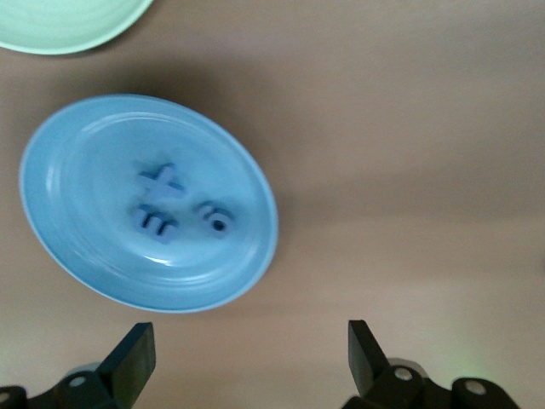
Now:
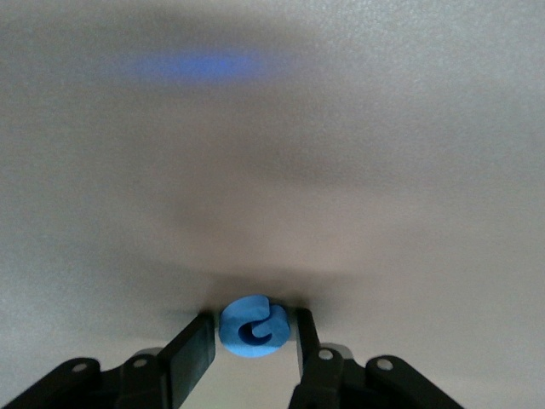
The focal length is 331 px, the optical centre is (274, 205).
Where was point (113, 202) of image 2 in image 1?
[523, 215]
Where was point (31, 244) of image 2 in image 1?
[477, 243]
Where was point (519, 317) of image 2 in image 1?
out of view
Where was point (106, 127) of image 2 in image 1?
[529, 185]
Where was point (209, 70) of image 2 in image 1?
out of view
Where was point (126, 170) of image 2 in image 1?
[533, 200]
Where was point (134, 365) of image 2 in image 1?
on the gripper
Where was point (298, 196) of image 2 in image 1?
out of view
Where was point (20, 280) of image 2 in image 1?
[466, 261]
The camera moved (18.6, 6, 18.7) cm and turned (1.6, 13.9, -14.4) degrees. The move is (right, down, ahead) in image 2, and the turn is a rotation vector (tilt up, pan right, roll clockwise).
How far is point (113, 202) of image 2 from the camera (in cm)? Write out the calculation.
Same point in image 1: (523, 215)
Lens distortion: small
Corrected for the turn = (523, 215) rotated by (-1.6, -13.9, 14.4) degrees = (407, 267)
Shift in x = 407 − 113 = 294 px
Pixels from centre = 407 − 274 = 133 px
Depth = (focal length × move right − pixels from centre × move ahead) / shift = (331 × 18.6 − 133 × 18.7) / 294 = (6156.6 − 2487.1) / 294 = 3669.5 / 294 = 12.5 cm
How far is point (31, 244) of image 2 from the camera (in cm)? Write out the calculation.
Same point in image 1: (477, 243)
Lens distortion: small
Corrected for the turn = (477, 243) rotated by (-1.6, -13.9, 14.4) degrees = (366, 283)
Shift in x = 366 − 31 = 335 px
Pixels from centre = 366 − 274 = 92 px
Depth = (focal length × move right − pixels from centre × move ahead) / shift = (331 × 18.6 − 92 × 18.7) / 335 = (6156.6 − 1720.4) / 335 = 4436.2 / 335 = 13.2 cm
